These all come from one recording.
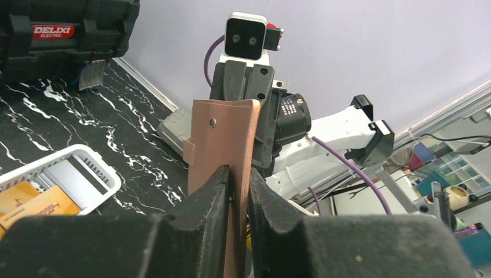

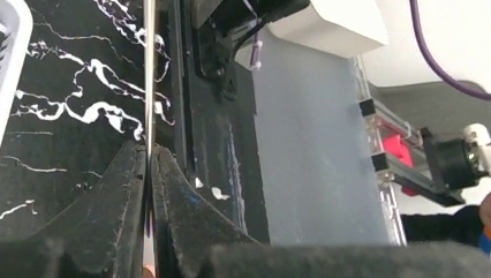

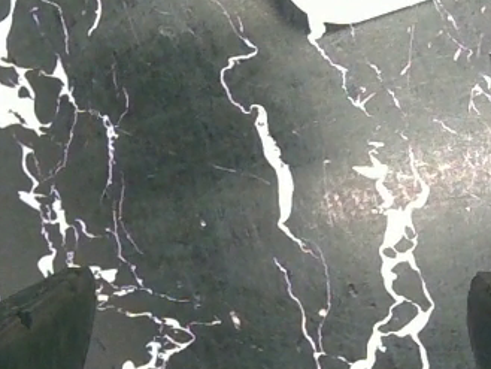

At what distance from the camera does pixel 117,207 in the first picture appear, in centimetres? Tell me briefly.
Around 45.6 centimeters.
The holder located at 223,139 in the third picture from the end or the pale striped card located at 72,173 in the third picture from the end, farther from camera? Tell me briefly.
That's the pale striped card.
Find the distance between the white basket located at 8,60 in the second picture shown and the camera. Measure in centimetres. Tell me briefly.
Looks like 30.4 centimeters.
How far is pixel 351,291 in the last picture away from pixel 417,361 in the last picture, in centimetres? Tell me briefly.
It comes to 4.6 centimeters.
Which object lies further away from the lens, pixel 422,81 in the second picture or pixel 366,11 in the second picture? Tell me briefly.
Pixel 422,81 in the second picture, it's more distant.
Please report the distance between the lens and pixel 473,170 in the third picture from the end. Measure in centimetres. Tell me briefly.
It's roughly 254.2 centimeters from the lens.
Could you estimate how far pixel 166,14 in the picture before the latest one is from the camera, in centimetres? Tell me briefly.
Roughly 54.4 centimeters.
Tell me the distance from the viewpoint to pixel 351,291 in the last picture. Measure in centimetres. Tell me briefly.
Around 27.1 centimeters.
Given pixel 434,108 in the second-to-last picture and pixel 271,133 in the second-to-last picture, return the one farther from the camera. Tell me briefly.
The farther one is pixel 434,108 in the second-to-last picture.
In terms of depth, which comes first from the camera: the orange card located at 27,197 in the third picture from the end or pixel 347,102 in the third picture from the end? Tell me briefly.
Going with the orange card located at 27,197 in the third picture from the end.
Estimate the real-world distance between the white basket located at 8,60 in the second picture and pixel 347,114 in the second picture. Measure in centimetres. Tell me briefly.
Around 70.7 centimeters, point to point.
